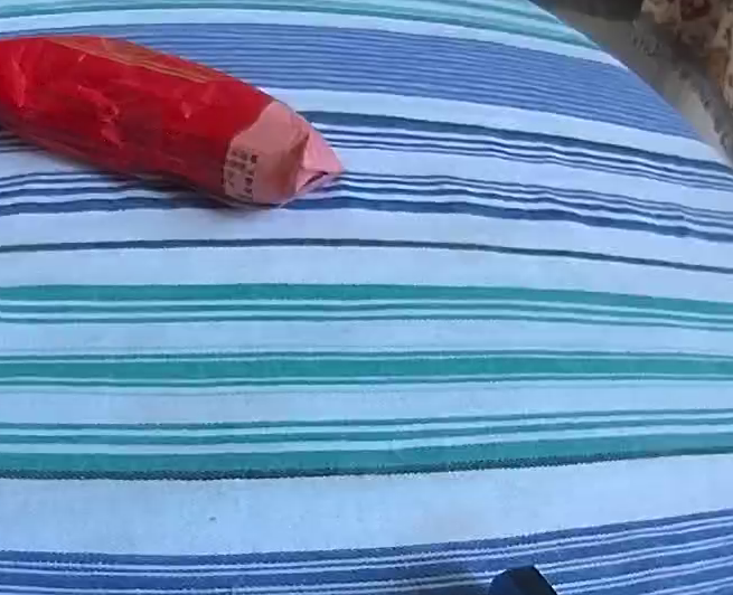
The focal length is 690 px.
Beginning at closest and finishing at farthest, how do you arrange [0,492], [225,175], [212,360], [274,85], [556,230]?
[0,492] < [212,360] < [225,175] < [556,230] < [274,85]

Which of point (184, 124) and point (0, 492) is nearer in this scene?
point (0, 492)

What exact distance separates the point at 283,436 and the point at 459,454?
3.5 cm

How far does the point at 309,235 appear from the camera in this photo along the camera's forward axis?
164 millimetres

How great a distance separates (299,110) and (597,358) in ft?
0.363

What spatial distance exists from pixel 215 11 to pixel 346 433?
7.25 inches

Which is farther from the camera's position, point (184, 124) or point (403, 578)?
point (184, 124)

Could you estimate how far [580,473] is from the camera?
0.439 ft

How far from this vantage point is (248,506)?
0.376ft

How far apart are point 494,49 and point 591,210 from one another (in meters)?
0.096

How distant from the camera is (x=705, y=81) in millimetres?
891

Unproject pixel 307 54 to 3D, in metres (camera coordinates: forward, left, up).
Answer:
(0.228, 0.017, 0.084)

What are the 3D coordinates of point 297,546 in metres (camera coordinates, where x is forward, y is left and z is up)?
(0.111, 0.011, -0.042)

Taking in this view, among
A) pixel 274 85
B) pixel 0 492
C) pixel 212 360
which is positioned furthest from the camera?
pixel 274 85

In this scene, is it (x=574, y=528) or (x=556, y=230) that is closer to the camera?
(x=574, y=528)

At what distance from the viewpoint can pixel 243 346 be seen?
0.138 m

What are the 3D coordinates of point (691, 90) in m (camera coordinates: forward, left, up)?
(0.938, -0.509, 0.318)

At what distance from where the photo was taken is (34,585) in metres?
0.096

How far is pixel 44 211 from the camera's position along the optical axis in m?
0.155

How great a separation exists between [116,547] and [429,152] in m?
0.140

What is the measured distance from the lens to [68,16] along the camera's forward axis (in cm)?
23.0

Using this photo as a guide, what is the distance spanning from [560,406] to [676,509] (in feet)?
0.114

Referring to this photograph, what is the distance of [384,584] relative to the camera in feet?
0.361
